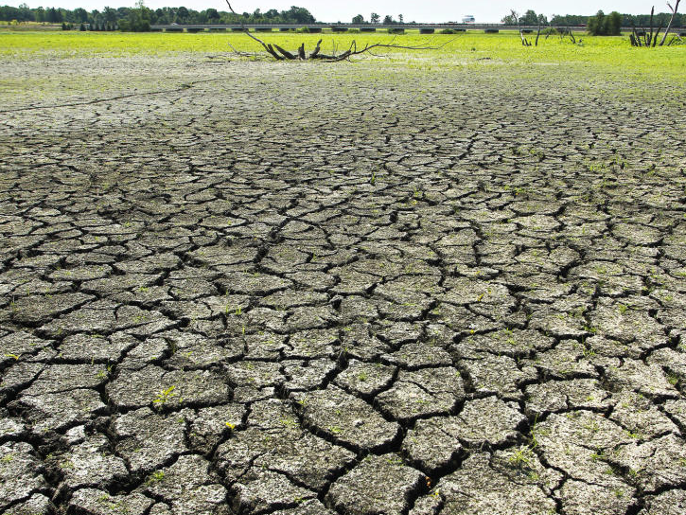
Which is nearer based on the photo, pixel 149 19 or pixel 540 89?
pixel 540 89

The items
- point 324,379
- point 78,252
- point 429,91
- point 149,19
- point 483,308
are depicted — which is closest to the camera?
point 324,379

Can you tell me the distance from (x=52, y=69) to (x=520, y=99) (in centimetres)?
1411

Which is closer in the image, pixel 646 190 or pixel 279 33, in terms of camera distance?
pixel 646 190

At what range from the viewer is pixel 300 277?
3.52 metres

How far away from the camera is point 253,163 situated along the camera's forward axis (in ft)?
20.5

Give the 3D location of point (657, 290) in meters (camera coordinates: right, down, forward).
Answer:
(1.73, 0.18, 3.26)

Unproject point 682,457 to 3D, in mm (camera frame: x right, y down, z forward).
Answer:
(1154, 679, 2005)

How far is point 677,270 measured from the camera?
11.5ft

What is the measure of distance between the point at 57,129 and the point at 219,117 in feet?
7.34

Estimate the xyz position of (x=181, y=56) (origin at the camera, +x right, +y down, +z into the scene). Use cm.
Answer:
(-648, -807, 2442)

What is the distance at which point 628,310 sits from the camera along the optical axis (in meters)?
3.04

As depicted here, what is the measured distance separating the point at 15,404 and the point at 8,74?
1690 cm

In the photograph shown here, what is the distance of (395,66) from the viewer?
19.9 meters

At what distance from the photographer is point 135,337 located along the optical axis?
286 cm

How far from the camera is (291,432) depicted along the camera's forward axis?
2182 millimetres

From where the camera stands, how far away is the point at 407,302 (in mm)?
3189

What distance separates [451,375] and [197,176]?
392 centimetres

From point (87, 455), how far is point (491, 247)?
2.70 meters

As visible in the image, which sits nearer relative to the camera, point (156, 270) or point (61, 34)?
point (156, 270)

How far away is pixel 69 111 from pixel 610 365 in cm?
969

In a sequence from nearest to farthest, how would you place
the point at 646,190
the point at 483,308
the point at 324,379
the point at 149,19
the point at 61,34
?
the point at 324,379 → the point at 483,308 → the point at 646,190 → the point at 61,34 → the point at 149,19

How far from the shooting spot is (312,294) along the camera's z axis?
130 inches
